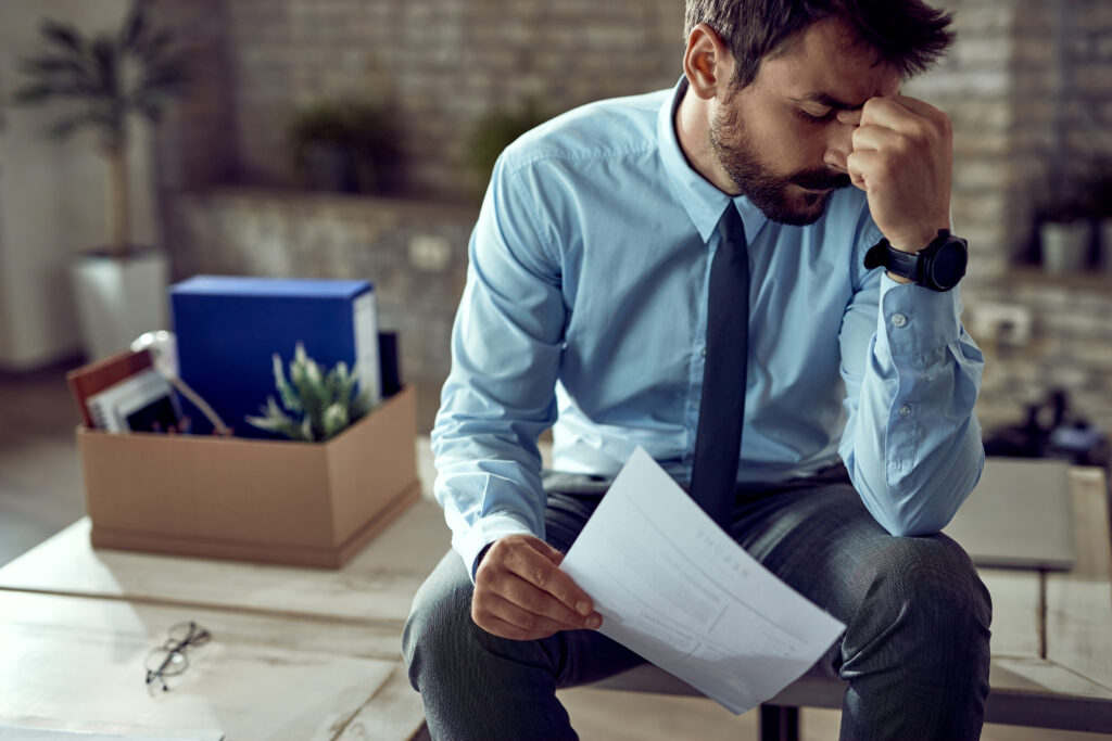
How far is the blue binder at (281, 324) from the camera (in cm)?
151.1
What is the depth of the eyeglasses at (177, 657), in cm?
120.5
